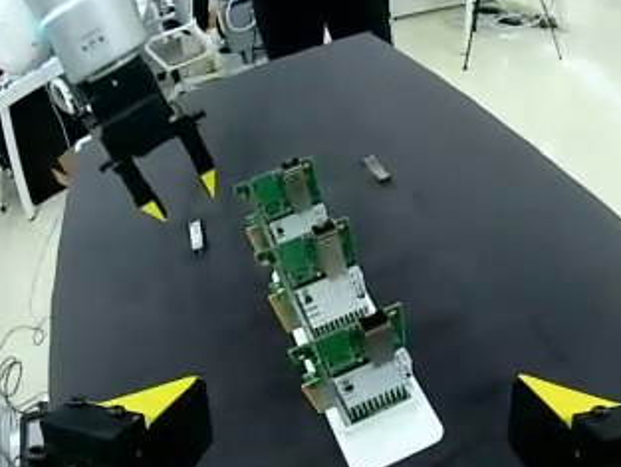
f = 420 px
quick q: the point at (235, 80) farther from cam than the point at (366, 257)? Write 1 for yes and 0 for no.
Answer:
1
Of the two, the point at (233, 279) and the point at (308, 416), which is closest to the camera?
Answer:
the point at (308, 416)
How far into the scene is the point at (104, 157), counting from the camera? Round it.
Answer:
73 centimetres
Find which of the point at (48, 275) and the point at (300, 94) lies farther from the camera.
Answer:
the point at (48, 275)
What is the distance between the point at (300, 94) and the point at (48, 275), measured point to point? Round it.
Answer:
174 centimetres
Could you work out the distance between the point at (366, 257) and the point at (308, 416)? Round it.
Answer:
17 centimetres
